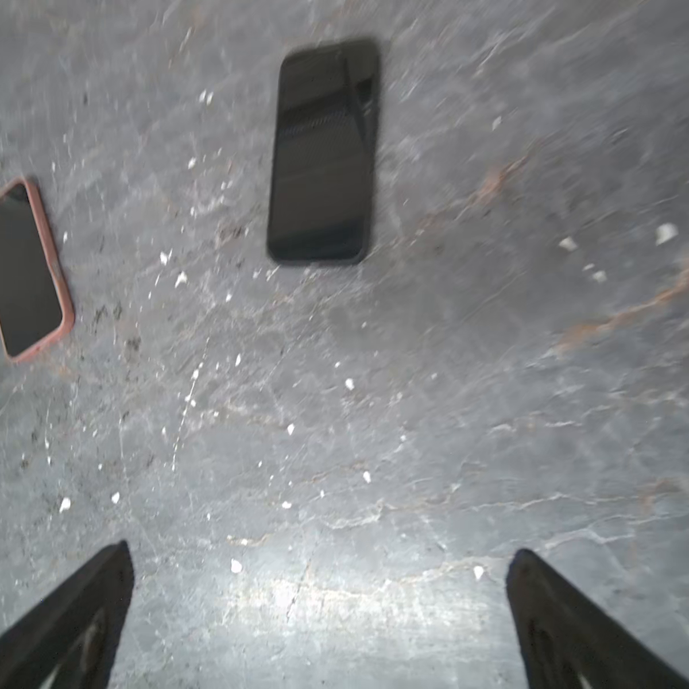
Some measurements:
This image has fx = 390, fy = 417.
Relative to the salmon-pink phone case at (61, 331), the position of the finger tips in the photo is lower.
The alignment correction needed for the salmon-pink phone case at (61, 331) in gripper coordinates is 8.6 inches to the left and 2.1 inches down.
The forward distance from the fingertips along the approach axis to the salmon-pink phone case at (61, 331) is 9.5 inches.
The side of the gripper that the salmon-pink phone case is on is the left.
